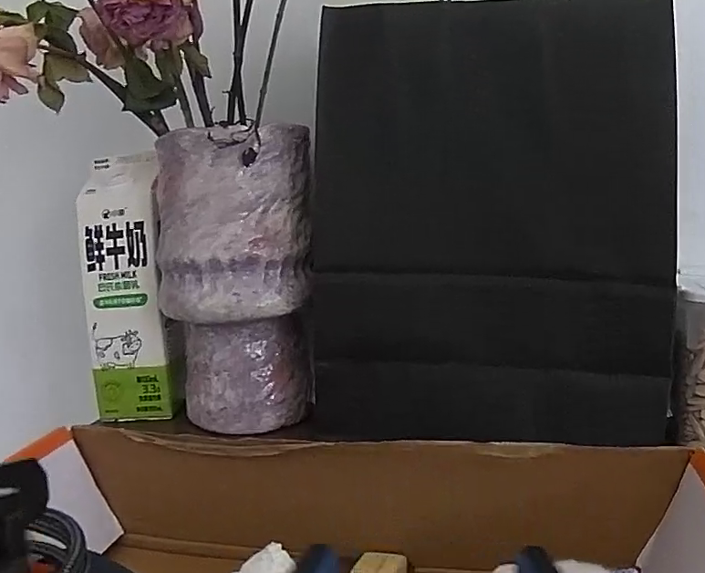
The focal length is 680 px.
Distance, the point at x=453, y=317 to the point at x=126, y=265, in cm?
approximately 28.5 centimetres
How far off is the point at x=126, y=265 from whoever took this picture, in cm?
approximately 56.5 centimetres
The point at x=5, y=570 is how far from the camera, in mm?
approximately 109 millimetres
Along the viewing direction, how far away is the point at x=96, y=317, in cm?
approximately 57.2 centimetres
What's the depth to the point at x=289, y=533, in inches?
approximately 12.9 inches
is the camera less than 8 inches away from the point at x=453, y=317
no
